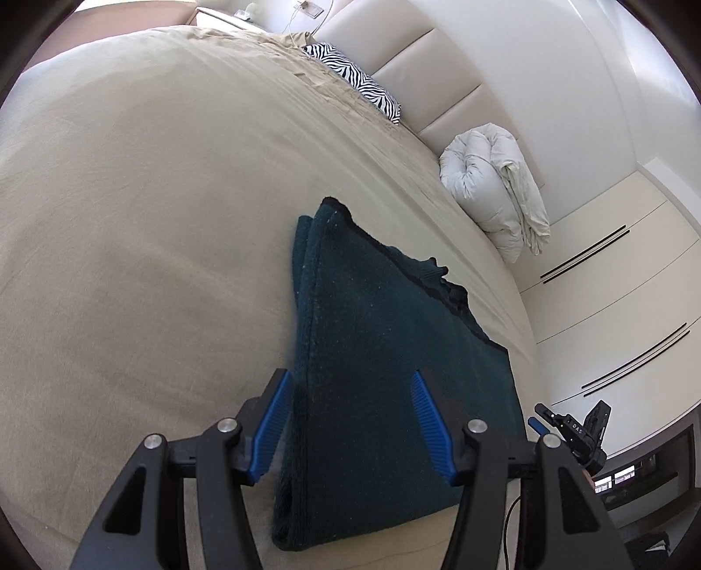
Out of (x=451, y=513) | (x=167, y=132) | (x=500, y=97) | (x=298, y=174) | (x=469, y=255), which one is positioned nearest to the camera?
(x=167, y=132)

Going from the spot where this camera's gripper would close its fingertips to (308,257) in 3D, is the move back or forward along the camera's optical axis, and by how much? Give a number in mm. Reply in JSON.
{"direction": "forward", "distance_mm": 68}

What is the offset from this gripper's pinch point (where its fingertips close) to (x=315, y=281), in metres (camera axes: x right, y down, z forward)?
(-0.025, -0.050, 0.059)

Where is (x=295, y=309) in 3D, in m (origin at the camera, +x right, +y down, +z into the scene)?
(-0.038, 0.004, 0.180)

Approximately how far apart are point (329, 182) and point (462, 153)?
4.317ft

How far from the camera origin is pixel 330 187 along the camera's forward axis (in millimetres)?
306

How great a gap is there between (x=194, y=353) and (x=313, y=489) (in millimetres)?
97

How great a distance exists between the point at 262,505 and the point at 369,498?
0.244 ft

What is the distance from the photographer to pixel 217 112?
0.214 metres

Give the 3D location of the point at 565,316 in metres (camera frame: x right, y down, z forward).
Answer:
(1.633, 0.099, 1.557)

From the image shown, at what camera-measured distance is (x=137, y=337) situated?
97 mm

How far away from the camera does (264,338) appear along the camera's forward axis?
0.501 feet

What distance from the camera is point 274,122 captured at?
11.42 inches

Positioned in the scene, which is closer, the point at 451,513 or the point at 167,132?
the point at 167,132

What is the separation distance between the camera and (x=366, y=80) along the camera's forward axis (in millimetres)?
988

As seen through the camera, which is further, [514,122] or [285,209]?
[514,122]

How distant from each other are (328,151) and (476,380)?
1.296 feet

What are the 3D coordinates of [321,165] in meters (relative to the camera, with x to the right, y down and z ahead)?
(-0.039, -0.182, 0.320)

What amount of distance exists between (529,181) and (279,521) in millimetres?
1438

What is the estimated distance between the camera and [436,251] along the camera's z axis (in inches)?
19.53

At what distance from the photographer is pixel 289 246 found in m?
0.205

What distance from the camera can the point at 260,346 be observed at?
0.148 meters

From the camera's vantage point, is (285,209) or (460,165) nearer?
(285,209)

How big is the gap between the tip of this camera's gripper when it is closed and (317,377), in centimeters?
3.4

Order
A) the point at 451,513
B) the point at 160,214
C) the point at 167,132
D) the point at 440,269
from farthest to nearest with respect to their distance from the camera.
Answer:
1. the point at 440,269
2. the point at 451,513
3. the point at 167,132
4. the point at 160,214

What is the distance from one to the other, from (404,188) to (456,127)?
1.219m

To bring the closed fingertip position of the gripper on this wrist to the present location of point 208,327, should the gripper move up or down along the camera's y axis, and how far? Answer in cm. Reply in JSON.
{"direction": "up", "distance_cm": 2.2}
